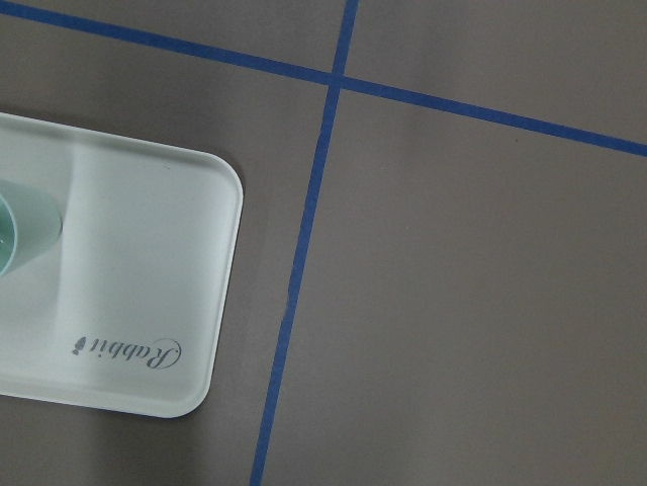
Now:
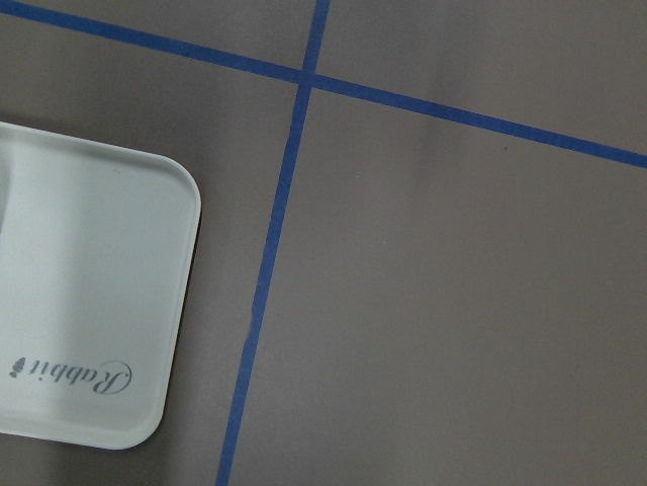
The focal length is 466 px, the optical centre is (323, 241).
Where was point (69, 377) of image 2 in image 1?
[125, 353]
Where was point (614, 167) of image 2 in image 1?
[615, 157]
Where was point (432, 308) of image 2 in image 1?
[450, 287]
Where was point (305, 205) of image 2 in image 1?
[335, 195]
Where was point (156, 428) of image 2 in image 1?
[203, 398]
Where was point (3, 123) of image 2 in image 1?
[65, 125]
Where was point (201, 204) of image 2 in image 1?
[243, 195]
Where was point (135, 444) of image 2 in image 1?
[185, 413]
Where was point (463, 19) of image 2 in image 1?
[476, 24]
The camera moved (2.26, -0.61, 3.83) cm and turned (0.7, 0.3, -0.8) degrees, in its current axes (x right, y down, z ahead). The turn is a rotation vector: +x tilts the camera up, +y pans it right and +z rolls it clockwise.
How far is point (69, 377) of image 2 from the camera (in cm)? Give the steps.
In image 1: (125, 353)
Lens distortion: small
Without the rotation = (125, 353) rotated by (-0.7, -0.3, 0.8) degrees = (120, 356)
Parallax in x = 120 − 69 = 51 px
Pixels from centre = 120 − 323 = -203 px
Depth = (focal length × move right − pixels from centre × move ahead) ÷ parallax = (466 × 2.26 − (-203) × 3.83) ÷ 51 = (1053.16 − (-777.49)) ÷ 51 = 1830.65 ÷ 51 = 35.9 cm
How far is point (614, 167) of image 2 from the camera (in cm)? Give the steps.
In image 1: (615, 157)
Lens distortion: small
Without the rotation = (615, 157) rotated by (-0.7, -0.3, 0.8) degrees = (612, 167)
Parallax in x = 612 − 614 = -2 px, too small to triangulate
Estimated depth ≈ 37.8 cm
